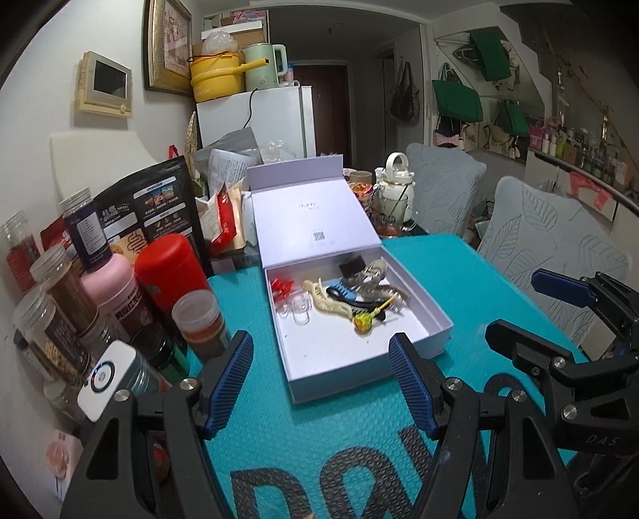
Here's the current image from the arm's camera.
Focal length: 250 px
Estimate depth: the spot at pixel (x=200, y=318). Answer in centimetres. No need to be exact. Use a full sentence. The range from the camera to the spot at pixel (x=200, y=318) is 24 cm.
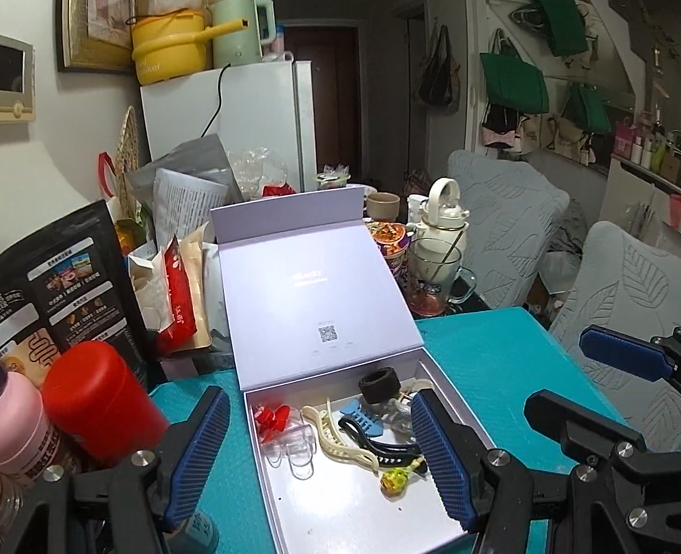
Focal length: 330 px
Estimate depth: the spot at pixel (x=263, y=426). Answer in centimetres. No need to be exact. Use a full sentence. The range from the camera to the spot at pixel (x=263, y=426) is 32 cm.
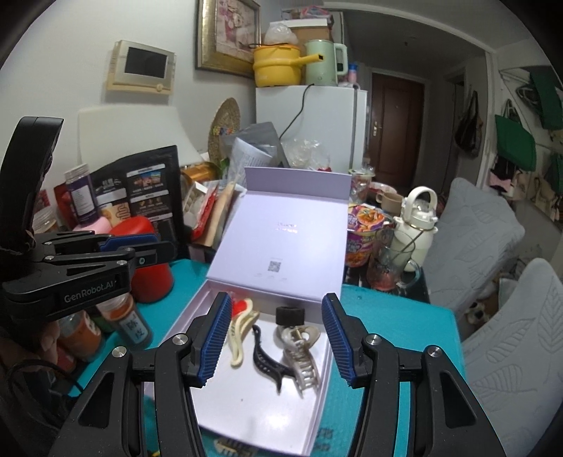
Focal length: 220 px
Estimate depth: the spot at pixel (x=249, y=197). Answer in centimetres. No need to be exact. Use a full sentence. The range from the camera to the spot at pixel (x=249, y=197) is 46 cm.
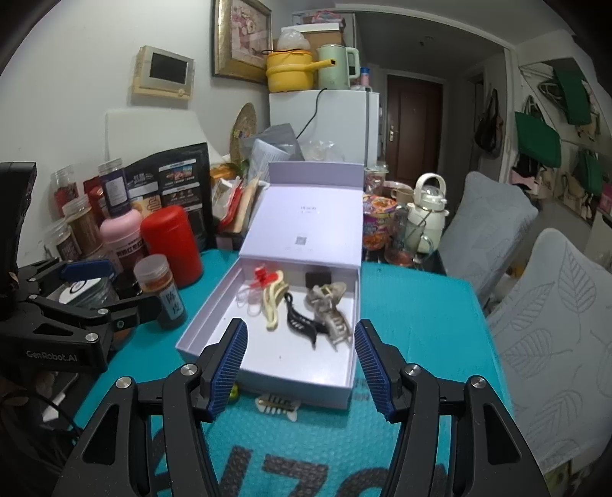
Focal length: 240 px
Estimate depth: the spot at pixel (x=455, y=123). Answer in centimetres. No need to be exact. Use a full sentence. The range from the camera to the spot at pixel (x=455, y=123) is 237 cm.
